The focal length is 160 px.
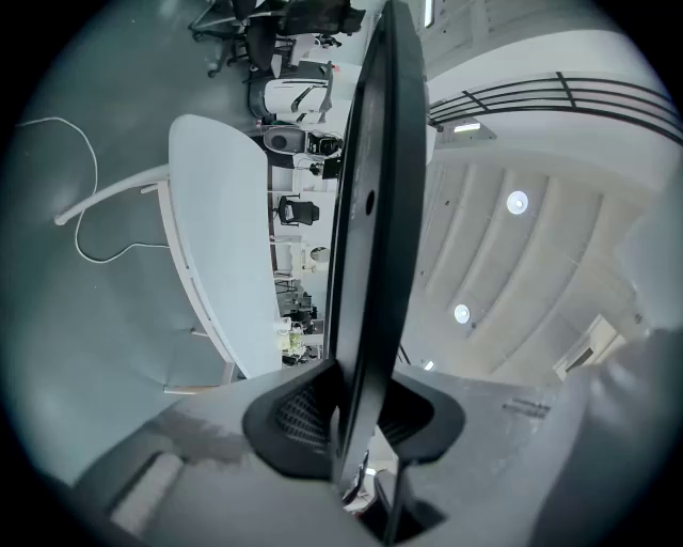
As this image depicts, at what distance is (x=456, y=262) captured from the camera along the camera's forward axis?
523.3 centimetres

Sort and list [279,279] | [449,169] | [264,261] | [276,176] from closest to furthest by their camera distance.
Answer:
[264,261] → [276,176] → [279,279] → [449,169]

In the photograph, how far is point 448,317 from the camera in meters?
5.47

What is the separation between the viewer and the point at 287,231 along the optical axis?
3.44 metres

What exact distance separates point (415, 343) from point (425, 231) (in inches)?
202.33

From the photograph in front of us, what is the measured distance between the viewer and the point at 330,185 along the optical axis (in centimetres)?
304.3

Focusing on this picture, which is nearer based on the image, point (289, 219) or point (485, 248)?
point (289, 219)

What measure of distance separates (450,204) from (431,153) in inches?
114.87

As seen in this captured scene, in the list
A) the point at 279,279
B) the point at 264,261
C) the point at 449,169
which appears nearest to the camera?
the point at 264,261

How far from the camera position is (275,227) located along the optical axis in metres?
3.33

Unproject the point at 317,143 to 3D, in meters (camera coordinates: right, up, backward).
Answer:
(-0.335, 1.590, -1.571)

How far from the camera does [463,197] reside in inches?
180.76

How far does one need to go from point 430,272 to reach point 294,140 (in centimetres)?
657.4

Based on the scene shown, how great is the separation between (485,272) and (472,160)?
369.7cm

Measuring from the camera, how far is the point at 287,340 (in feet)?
3.12

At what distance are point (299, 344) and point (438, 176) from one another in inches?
295.25

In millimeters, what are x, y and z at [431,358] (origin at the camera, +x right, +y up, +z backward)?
(3646, -3436, -5955)

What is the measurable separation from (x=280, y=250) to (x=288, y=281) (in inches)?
30.38

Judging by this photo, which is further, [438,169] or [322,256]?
[438,169]

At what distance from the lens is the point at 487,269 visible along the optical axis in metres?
4.14

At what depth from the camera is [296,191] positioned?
105.75 inches

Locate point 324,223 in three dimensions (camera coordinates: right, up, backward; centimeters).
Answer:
(-47.0, 121.9, -351.8)

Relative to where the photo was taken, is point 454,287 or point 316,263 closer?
point 316,263
